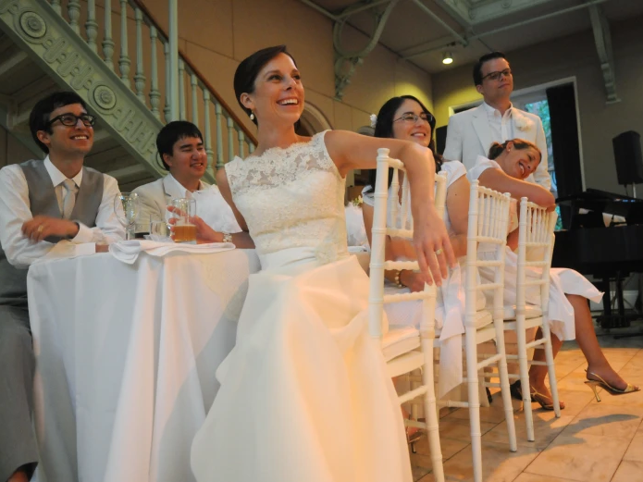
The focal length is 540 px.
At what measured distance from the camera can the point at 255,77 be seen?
1756 mm

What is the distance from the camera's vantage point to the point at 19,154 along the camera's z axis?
4404mm

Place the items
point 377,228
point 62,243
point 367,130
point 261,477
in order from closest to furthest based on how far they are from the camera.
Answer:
point 261,477 < point 377,228 < point 62,243 < point 367,130

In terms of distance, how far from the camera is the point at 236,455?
3.80 ft

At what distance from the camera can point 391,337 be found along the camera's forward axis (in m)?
1.48

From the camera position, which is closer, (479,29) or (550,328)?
(550,328)

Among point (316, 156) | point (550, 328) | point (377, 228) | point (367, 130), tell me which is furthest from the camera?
point (367, 130)

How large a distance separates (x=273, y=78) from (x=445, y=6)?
5797 mm

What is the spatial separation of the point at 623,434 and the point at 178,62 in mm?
3872

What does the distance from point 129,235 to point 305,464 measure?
3.30 feet

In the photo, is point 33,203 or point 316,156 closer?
point 316,156

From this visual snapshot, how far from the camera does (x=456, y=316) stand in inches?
73.4

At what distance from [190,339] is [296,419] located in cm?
41

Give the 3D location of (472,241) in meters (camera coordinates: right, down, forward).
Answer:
(0.49, 0.00, 1.76)

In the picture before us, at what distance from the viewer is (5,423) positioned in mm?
1506

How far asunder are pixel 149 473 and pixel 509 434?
130 cm

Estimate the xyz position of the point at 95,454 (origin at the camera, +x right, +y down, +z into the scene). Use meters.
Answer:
(-0.58, 0.55, 1.42)

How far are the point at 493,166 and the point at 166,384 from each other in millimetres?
1720

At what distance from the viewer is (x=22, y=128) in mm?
4344

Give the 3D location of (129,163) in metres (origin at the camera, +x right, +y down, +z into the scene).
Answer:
(-1.55, -0.63, 4.43)

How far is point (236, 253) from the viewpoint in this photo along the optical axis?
4.97 feet

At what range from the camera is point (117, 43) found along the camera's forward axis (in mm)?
4862

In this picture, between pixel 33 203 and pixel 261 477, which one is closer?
pixel 261 477
